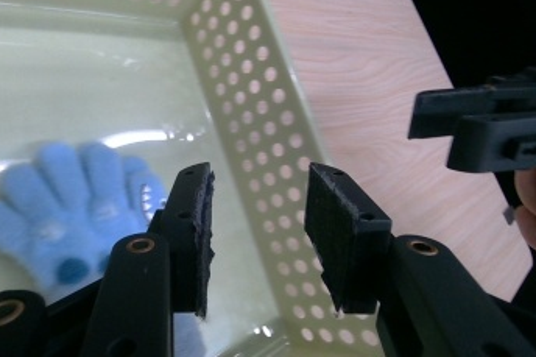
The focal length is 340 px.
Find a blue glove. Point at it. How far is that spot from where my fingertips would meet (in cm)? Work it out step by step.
Where the fingertips would meet: at (259, 192), depth ≈ 11.4 cm
Blue glove: at (84, 197), depth ≈ 17.7 cm
Forward = object depth - fingertip depth = 17.7 - 11.4 = 6.3 cm
Right of the fingertips ≈ -8.6 cm
Down from the fingertips ≈ 0.7 cm
Total distance = √(forward² + right² + down²) = √(6.3² + (-8.6)² + 0.7²) = 10.7 cm
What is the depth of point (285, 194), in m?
0.220
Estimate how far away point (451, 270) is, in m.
0.060
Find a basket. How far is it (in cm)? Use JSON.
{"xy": [144, 66], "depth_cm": 24.4}
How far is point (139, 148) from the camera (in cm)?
22.4
